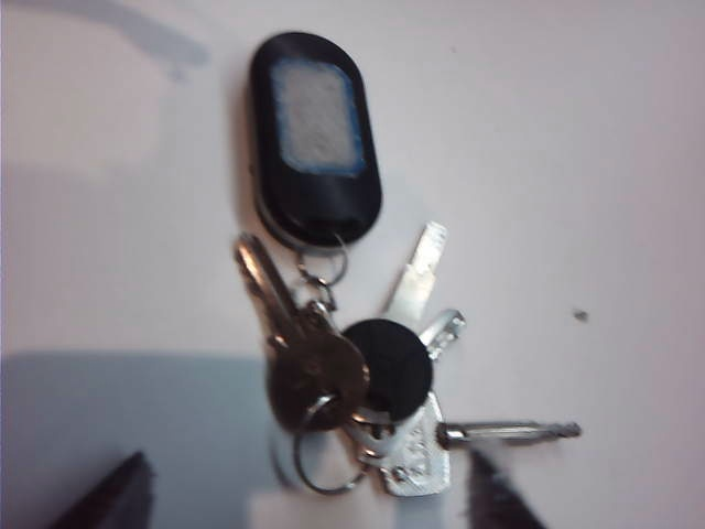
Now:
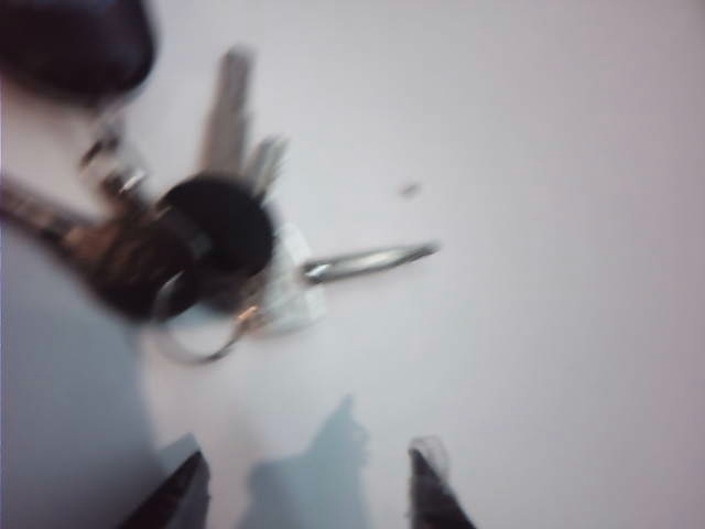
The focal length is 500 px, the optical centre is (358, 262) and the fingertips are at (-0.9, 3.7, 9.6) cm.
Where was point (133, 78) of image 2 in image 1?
[354, 233]
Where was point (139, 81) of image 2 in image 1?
[359, 236]
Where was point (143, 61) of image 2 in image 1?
[368, 221]
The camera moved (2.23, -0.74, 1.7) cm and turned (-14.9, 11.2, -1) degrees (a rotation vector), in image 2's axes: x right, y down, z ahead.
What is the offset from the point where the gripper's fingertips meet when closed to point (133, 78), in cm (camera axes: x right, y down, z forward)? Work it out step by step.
Match in image 1: (354, 233)
Lens distortion: small
With the camera's turn undone = (354, 233) rotated by (14.9, -11.2, 1) degrees = (253, 94)
Parallax in x = 253 - 133 = 120 px
Pixels from centre = 253 - 358 = -105 px
Depth = (focal length · move right - pixels from centre · move ahead) / parallax = (500 · 2.23 - (-105) · 1.7) / 120 = (1115 - (-178.5)) / 120 = 1293.5 / 120 = 10.8 cm
Right of the camera = (x - centre x) · depth / focal length = (133 - 358) · 10.8 / 500 = -4.9 cm
Down from the camera = (y - centre y) · depth / focal length = (78 - 262) · 10.8 / 500 = -4.0 cm
Offset = (right, down, depth) - fingertips = (-4.9, -4.0, 10.8) - (-0.9, 3.7, 9.6) = (-4.0, -7.7, 1.2) cm
Would closing now pinch that exact spot? no
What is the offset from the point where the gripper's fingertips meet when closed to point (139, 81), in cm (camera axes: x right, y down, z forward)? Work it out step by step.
Match in image 1: (359, 236)
Lens distortion: small
With the camera's turn undone = (359, 236) rotated by (14.9, -11.2, 1) degrees = (259, 98)
Parallax in x = 259 - 139 = 120 px
Pixels from centre = 259 - 358 = -99 px
Depth = (focal length · move right - pixels from centre · move ahead) / parallax = (500 · 2.23 - (-99) · 1.7) / 120 = (1115 - (-168.3)) / 120 = 1283.3 / 120 = 10.7 cm
Right of the camera = (x - centre x) · depth / focal length = (139 - 358) · 10.7 / 500 = -4.7 cm
Down from the camera = (y - centre y) · depth / focal length = (81 - 262) · 10.7 / 500 = -3.9 cm
Offset = (right, down, depth) - fingertips = (-4.7, -3.9, 10.7) - (-0.9, 3.7, 9.6) = (-3.8, -7.6, 1.1) cm
Would closing now pinch that exact spot? no
